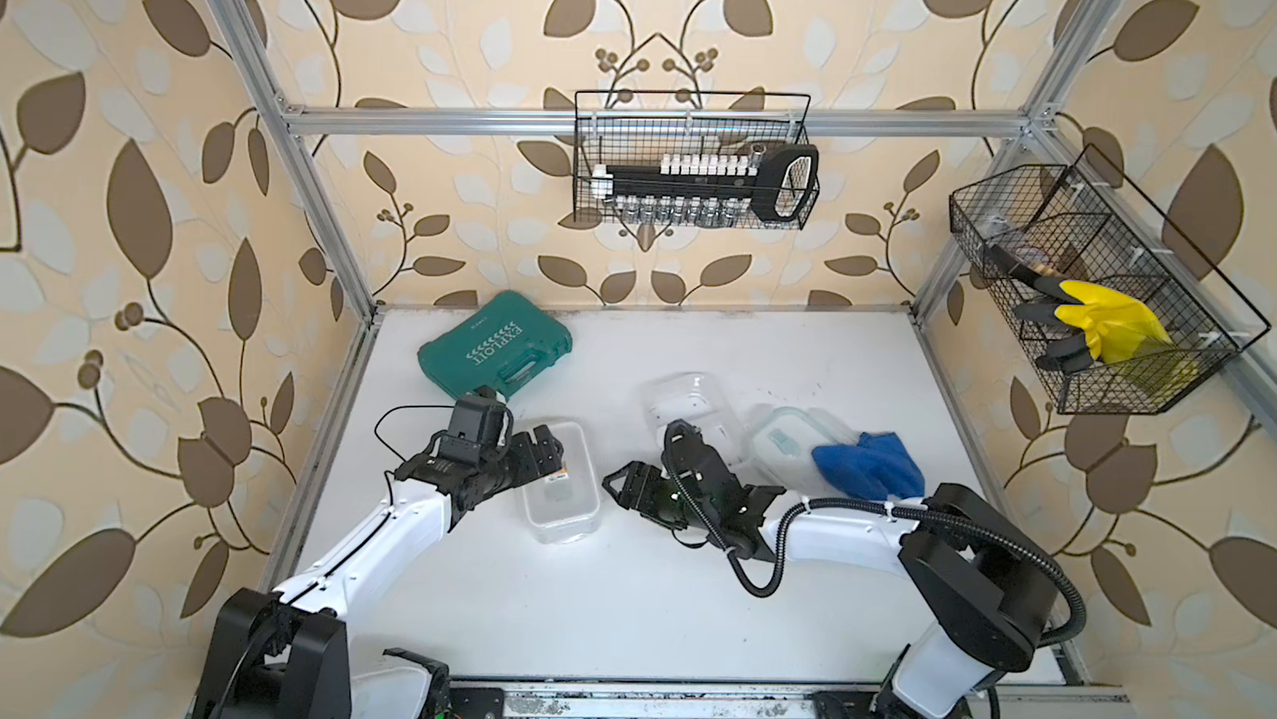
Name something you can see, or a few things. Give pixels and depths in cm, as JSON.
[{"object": "back black wire basket", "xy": [702, 160], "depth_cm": 82.7}, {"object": "black socket set holder", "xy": [686, 187], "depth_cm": 86.4}]
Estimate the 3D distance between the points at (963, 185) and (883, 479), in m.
0.459
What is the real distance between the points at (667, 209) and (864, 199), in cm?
42.0
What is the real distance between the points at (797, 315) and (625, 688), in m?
0.803
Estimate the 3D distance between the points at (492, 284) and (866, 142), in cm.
74.5
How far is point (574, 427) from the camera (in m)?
0.953
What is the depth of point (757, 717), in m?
0.758
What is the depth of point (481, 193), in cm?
105.2
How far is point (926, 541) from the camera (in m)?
0.474
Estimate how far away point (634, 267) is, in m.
1.187
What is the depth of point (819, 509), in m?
0.596
